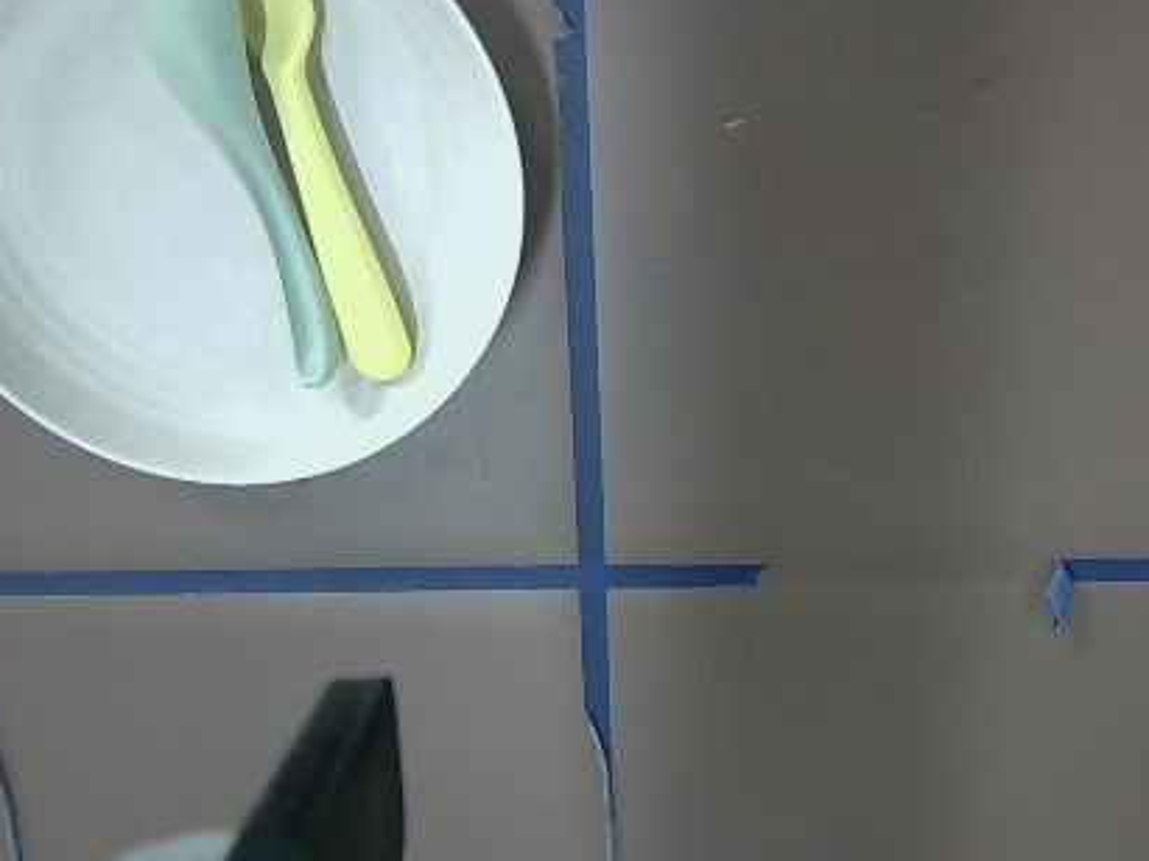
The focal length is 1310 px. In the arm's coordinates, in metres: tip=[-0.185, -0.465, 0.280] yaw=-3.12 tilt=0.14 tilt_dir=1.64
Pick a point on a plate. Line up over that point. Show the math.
Plate: pixel (76, 236)
Spot straight below the gripper: (739, 208)
Gap right in the image ≈ -0.219 m
Gap up in the image ≈ -0.003 m
Image right, in the arm's axes = (cos(yaw), sin(yaw)) = (cos(-3.12), sin(-3.12)) = (-1.000, -0.022)
Image up, in the arm's axes = (-sin(yaw), cos(yaw)) = (0.022, -1.000)
Move = gap right × image right + gap up × image up = -0.219 × (-1.000, -0.022) + (-0.003) × (0.022, -1.000) = (0.219, 0.008) m
Target = tip + move = (-0.185, -0.465) + (0.219, 0.008) = (0.034, -0.457) m
Distance to move = √(0.219² + 0.008²) = 0.219 m
Lined up already (within 0.02 m)? 0.219 ≥ 0.02, so no
